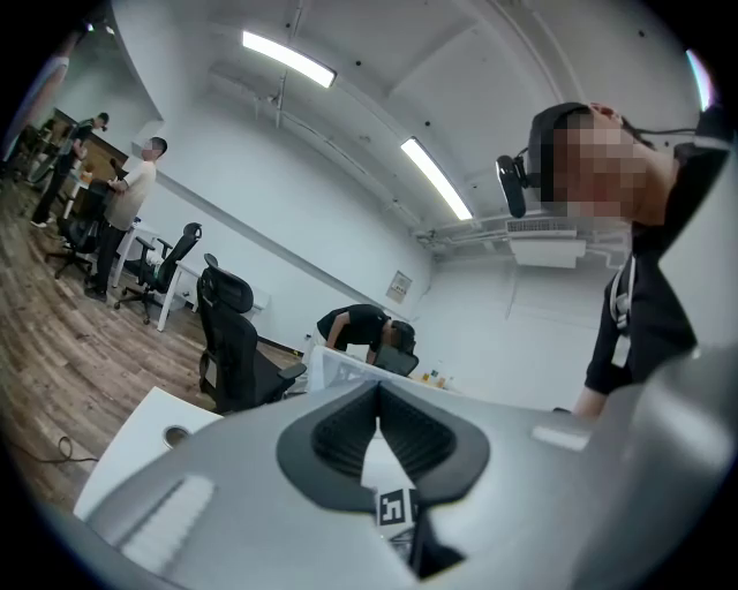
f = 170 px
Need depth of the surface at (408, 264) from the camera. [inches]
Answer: It's 136.3 inches away.
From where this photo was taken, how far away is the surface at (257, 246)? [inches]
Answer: That's 87.4 inches.
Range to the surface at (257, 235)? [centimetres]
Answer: That's 219.9 centimetres.
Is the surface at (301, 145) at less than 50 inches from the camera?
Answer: nope
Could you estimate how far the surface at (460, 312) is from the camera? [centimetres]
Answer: It's roughly 288.4 centimetres from the lens.
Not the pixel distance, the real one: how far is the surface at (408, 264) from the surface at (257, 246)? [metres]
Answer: That's roughly 2.708 metres.
